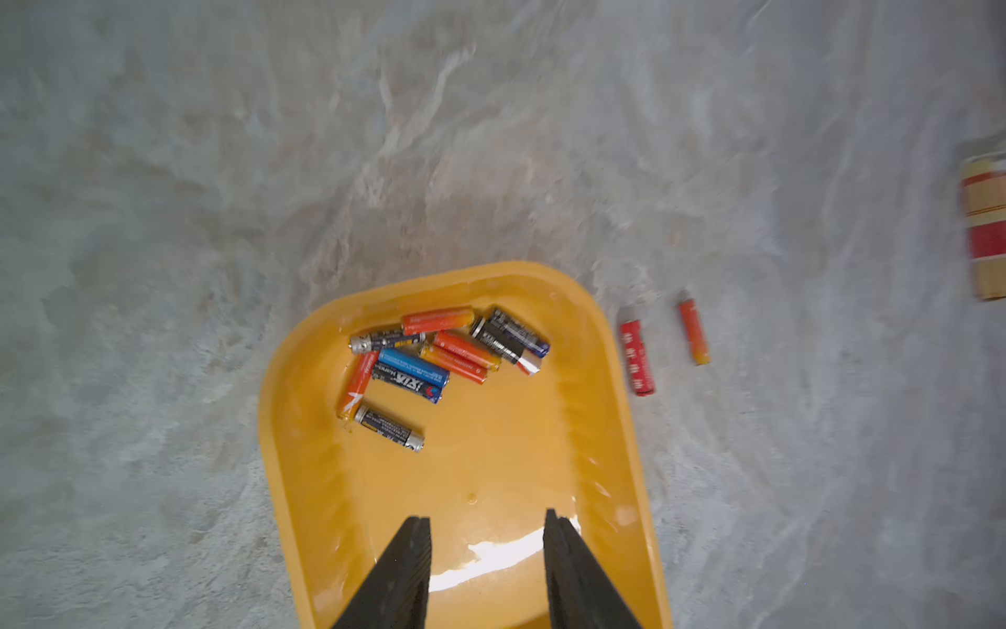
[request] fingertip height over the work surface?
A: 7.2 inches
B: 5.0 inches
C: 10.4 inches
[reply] B
